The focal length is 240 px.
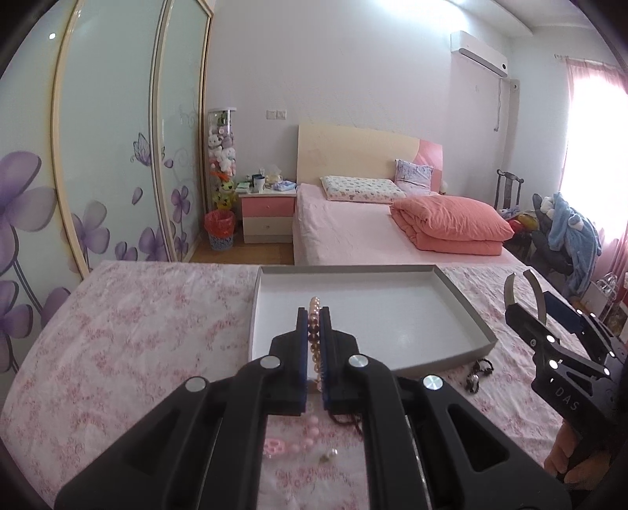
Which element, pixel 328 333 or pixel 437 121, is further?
pixel 437 121

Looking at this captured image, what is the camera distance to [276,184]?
6.415ft

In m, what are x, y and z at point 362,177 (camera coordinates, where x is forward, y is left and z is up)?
(2.124, -0.458, 0.727)

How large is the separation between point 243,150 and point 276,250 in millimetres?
955

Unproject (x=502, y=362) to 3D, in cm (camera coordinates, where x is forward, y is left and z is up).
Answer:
(24.6, -27.8, -15.7)

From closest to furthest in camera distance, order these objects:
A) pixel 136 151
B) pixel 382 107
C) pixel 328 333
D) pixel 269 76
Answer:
pixel 328 333 < pixel 136 151 < pixel 269 76 < pixel 382 107

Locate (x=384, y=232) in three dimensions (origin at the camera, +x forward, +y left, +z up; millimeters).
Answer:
(1377, -421, 141)

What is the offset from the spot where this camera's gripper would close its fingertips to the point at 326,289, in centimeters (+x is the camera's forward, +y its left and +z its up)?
(25.8, -2.2, -1.9)

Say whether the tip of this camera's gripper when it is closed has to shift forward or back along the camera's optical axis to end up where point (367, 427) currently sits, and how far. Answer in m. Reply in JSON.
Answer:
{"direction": "back", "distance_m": 0.080}

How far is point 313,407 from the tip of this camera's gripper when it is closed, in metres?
0.146

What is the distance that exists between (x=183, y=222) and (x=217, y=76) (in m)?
1.350

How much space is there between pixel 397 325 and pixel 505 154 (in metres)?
3.263

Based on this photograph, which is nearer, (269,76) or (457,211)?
(457,211)

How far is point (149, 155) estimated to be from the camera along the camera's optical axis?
1.079m

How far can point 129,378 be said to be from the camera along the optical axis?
198mm

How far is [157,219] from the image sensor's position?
4.124 feet

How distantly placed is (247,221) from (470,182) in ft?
8.198

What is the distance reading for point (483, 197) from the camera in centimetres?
241.6

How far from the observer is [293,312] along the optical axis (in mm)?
335

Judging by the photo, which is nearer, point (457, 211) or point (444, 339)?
point (444, 339)

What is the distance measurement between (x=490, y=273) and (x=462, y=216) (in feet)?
2.642

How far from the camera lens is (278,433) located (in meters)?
0.184

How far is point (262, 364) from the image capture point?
7.3 centimetres

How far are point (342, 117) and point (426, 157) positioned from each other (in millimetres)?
919

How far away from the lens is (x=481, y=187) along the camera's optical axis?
2348 mm

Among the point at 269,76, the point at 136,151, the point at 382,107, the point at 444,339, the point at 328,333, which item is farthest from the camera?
the point at 382,107

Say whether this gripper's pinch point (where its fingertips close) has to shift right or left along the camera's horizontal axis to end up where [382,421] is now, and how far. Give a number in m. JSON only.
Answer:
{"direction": "right", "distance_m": 0.018}
